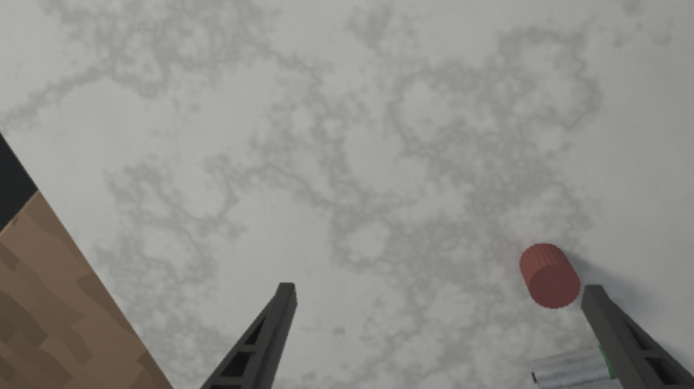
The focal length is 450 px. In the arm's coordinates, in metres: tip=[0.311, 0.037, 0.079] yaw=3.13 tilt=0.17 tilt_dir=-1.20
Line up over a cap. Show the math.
Cap: at (549, 276)
Where the gripper would land: (435, 219)
Gap right in the picture ≈ 0.045 m
Gap up in the picture ≈ -0.015 m
Picture right, in the arm's axes = (cos(yaw), sin(yaw)) = (cos(3.13), sin(3.13)) = (-1.000, 0.012)
Picture up, in the arm's axes = (-sin(yaw), cos(yaw)) = (-0.012, -1.000)
Move = gap right × picture right + gap up × picture up = 0.045 × (-1.000, 0.012) + (-0.015) × (-0.012, -1.000) = (-0.045, 0.016) m
New position = tip + move = (0.311, 0.037) + (-0.045, 0.016) = (0.266, 0.053) m
Distance to move = √((-0.045)² + 0.016²) = 0.048 m
Already lined up (within 0.02 m)? 0.048 ≥ 0.02, so no
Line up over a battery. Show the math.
Battery: at (572, 370)
Where the gripper would land: (435, 219)
Gap right in the picture ≈ 0.061 m
Gap up in the picture ≈ -0.064 m
Picture right, in the arm's axes = (cos(yaw), sin(yaw)) = (cos(3.13), sin(3.13)) = (-1.000, 0.012)
Picture up, in the arm's axes = (-sin(yaw), cos(yaw)) = (-0.012, -1.000)
Move = gap right × picture right + gap up × picture up = 0.061 × (-1.000, 0.012) + (-0.064) × (-0.012, -1.000) = (-0.060, 0.065) m
New position = tip + move = (0.311, 0.037) + (-0.060, 0.065) = (0.251, 0.102) m
Distance to move = √((-0.060)² + 0.065²) = 0.088 m
Already lined up (within 0.02 m)? 0.088 ≥ 0.02, so no
